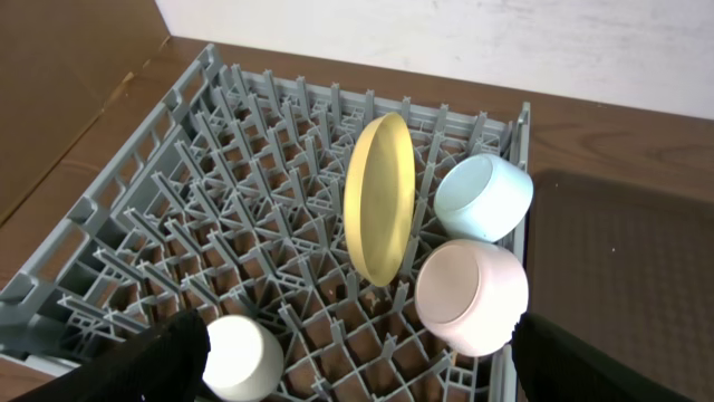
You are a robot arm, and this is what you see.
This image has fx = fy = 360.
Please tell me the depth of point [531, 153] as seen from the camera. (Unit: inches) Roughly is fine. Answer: 22 inches.
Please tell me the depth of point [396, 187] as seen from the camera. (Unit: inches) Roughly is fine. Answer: 18 inches.
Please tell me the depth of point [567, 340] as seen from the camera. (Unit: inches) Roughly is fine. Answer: 3 inches.
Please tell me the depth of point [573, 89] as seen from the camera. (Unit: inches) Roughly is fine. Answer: 25 inches.
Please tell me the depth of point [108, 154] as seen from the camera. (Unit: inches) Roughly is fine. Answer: 23 inches.
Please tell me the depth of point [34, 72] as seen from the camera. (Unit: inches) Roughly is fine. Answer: 20 inches.
